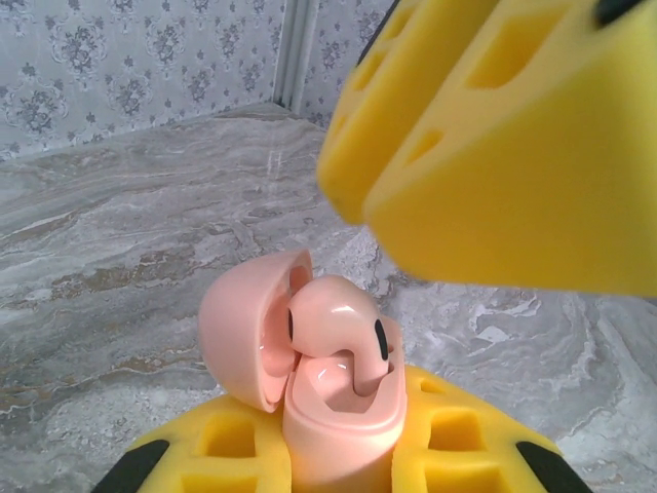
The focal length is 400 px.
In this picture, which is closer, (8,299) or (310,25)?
(8,299)

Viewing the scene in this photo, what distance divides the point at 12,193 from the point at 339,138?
1.467 ft

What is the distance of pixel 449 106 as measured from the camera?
0.053 meters

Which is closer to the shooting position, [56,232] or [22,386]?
[22,386]

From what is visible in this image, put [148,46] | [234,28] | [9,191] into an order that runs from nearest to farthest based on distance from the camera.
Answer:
[9,191] < [148,46] < [234,28]

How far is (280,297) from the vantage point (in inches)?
2.80

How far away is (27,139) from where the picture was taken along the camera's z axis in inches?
18.16

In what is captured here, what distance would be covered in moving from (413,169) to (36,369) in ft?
1.044

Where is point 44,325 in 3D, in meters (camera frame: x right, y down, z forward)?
(-0.215, 0.058, 0.296)

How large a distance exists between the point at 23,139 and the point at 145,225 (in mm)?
203

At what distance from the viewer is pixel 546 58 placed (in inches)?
1.59

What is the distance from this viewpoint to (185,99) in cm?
61.7

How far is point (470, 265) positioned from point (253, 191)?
46.2cm

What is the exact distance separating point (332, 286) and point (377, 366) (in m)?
0.016

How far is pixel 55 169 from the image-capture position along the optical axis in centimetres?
43.8

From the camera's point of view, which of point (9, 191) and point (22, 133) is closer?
point (9, 191)

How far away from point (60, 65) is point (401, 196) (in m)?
0.548

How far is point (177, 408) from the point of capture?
0.273 m

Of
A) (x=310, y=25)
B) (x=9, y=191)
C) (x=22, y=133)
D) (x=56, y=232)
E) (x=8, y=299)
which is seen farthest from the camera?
(x=310, y=25)

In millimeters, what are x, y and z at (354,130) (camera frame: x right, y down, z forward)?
(4, -23, 80)

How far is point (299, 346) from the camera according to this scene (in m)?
0.071

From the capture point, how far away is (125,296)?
13.11 inches

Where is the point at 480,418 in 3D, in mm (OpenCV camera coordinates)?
(25, 29, 67)
